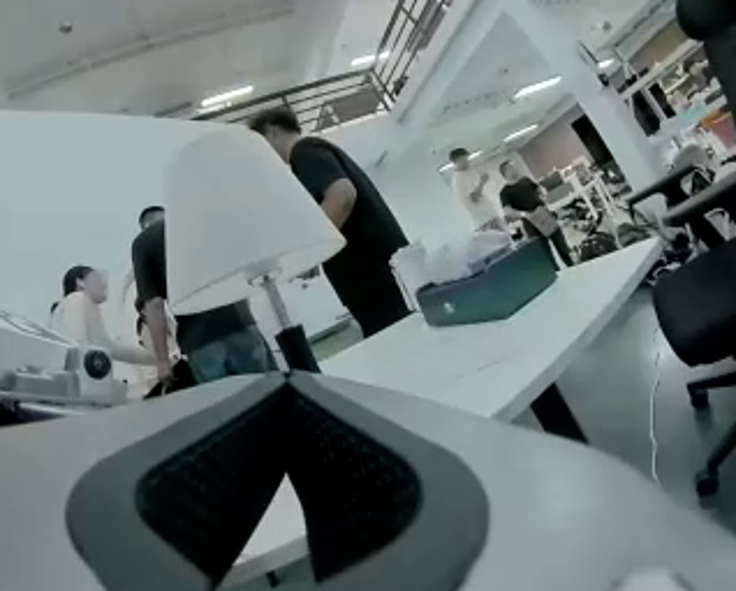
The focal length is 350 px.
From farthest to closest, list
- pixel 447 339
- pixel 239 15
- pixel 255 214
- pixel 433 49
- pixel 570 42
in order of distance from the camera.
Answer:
pixel 239 15, pixel 433 49, pixel 570 42, pixel 447 339, pixel 255 214

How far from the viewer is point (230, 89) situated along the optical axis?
20.040ft

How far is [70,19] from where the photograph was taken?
2816mm

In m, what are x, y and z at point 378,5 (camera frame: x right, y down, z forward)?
(0.445, -5.484, 5.335)

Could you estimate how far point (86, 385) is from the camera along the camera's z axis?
15.7 cm

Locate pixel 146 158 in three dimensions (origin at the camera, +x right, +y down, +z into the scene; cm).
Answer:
(-159.6, -93.8, 207.0)

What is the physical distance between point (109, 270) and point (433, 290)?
2161 mm

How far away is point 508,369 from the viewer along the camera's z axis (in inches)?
14.57

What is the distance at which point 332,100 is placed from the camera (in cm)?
441.2

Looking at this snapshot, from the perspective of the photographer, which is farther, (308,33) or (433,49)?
(308,33)

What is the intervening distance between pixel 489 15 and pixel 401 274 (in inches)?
120.07

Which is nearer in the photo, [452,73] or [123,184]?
[123,184]

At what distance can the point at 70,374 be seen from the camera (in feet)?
0.494

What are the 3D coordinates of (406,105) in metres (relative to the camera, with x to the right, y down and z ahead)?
(0.566, -2.375, 4.065)

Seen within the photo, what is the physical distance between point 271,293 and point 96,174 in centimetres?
249.9

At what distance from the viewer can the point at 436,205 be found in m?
5.889

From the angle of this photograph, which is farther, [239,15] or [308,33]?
[308,33]

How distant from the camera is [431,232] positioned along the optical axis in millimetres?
5738

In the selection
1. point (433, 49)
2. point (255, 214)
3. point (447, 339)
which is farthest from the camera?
point (433, 49)

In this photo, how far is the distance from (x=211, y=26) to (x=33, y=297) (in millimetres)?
5410

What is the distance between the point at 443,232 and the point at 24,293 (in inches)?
218.25

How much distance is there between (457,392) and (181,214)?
0.337 metres

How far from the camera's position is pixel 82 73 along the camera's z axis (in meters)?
3.759
